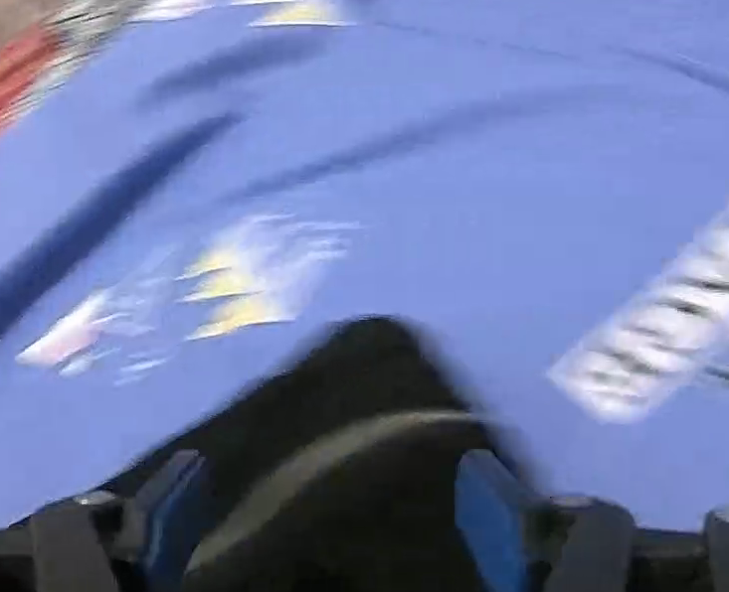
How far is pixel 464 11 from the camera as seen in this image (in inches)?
19.27

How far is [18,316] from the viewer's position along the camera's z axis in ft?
1.86

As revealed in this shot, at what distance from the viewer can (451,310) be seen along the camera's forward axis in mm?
283

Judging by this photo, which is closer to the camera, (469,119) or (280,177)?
(469,119)

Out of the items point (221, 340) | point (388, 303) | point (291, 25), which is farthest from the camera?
point (291, 25)

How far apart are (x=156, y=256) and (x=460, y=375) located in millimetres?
299

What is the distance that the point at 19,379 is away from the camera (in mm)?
479

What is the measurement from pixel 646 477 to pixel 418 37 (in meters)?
0.39

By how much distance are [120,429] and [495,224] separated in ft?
0.69

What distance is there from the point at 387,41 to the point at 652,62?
0.26m

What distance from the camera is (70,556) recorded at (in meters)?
0.08

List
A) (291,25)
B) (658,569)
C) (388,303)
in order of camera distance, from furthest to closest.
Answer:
(291,25), (388,303), (658,569)

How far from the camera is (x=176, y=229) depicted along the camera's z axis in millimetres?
501

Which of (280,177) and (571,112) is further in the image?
(280,177)

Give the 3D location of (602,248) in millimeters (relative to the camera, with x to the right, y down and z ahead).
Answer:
(86, -17, 260)

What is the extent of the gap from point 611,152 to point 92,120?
0.48m

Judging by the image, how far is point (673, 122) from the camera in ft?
0.93

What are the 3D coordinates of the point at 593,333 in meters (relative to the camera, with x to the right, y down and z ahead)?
(0.074, 0.012, 0.235)

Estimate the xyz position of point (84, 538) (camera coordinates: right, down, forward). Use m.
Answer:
(-0.033, 0.029, 0.081)

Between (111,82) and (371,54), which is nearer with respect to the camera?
(371,54)

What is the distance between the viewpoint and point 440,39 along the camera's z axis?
0.48 m

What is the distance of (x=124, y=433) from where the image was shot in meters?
0.35

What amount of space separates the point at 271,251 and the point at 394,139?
0.299 feet
